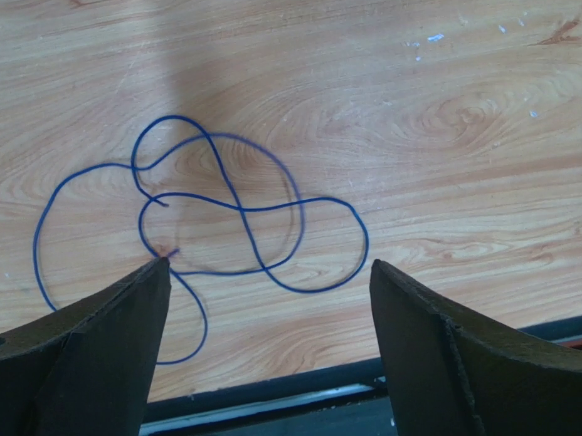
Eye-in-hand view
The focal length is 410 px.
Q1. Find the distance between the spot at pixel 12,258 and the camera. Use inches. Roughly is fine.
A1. Looks like 9 in.

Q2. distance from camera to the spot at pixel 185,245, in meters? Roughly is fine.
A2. Estimated at 0.25 m.

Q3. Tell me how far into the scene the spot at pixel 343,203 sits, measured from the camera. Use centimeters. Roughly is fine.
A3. The spot at pixel 343,203 sits about 25 cm away.

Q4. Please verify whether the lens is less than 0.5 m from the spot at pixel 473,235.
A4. Yep

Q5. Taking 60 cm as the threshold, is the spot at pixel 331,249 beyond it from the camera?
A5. Nope

